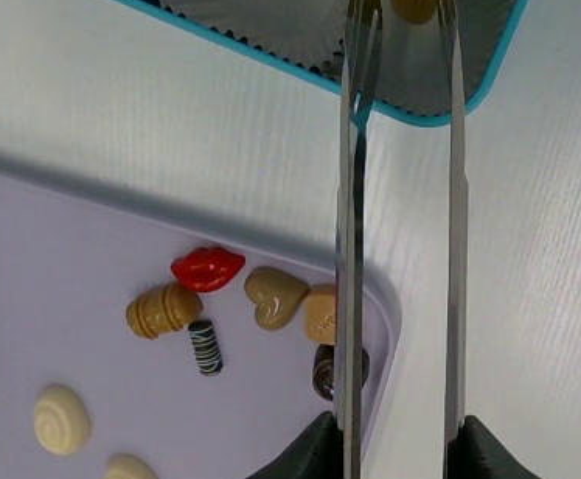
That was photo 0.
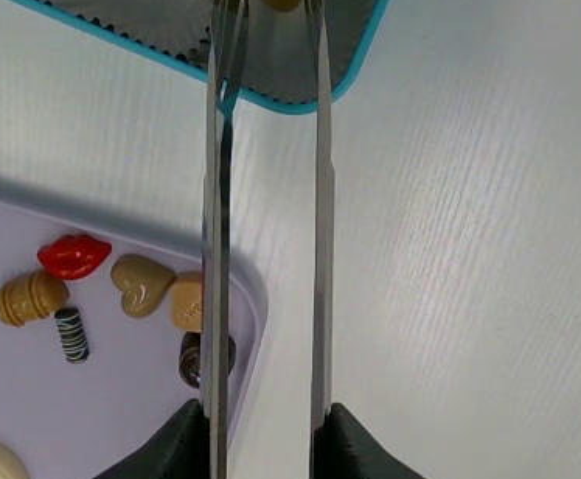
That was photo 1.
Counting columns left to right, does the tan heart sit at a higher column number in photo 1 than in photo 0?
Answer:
No.
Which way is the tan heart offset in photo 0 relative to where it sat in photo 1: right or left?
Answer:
Right.
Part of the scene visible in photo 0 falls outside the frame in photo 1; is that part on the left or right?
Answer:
Left.
